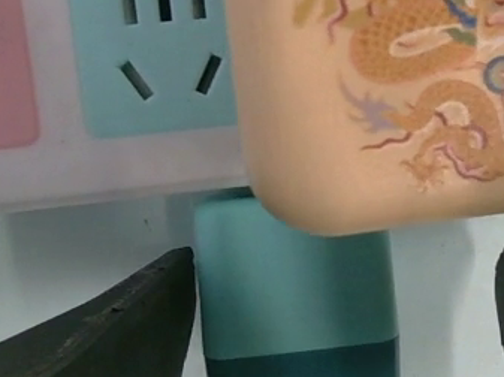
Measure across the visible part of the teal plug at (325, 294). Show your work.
True span ≈ 4.0 cm
Opposite edges: (200, 306), (394, 288)
Span in pixels = √((394 - 200)² + (306 - 288)²) = 195 px
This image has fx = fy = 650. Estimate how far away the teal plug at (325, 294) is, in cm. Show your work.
Distance from the camera = focal length × true span / span in pixels = 650 × 4.0 / 195 = 13.3 cm
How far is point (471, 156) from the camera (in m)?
0.07
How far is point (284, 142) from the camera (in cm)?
6.8
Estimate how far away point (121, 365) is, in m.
0.10
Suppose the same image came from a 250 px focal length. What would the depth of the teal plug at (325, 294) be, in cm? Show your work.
Distance from the camera = focal length × true span / span in pixels = 250 × 4.0 / 195 = 5.1 cm
